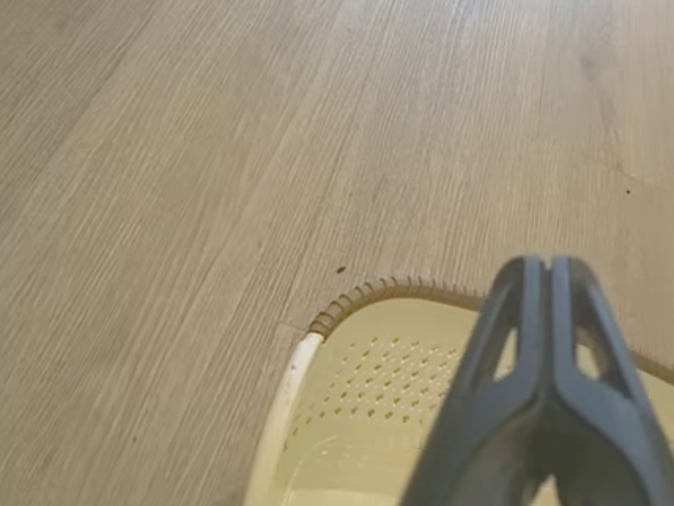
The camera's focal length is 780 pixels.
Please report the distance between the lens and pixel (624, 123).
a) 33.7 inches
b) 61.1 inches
a
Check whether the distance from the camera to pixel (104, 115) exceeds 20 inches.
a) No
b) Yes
b
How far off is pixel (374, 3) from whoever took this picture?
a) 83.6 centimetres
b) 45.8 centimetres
a
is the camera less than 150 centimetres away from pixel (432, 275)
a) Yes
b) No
a
